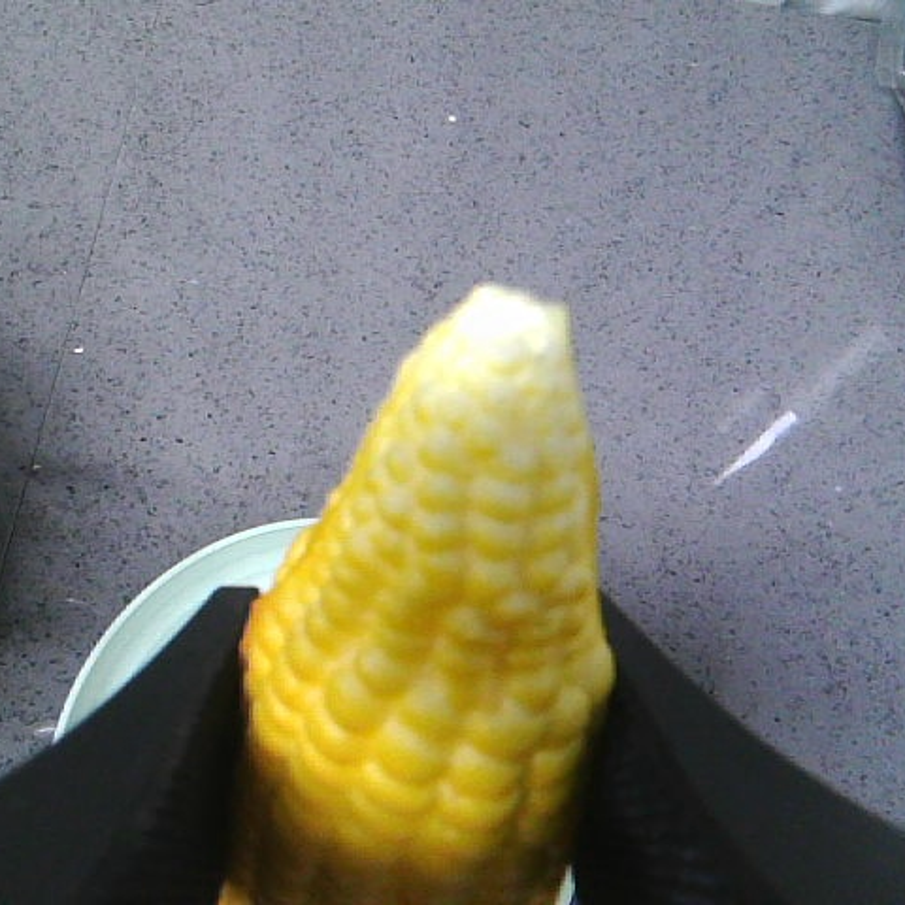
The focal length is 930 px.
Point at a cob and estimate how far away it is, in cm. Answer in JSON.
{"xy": [427, 655], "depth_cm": 8.5}
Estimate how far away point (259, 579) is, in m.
0.381
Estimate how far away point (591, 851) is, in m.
0.099
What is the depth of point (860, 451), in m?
0.446
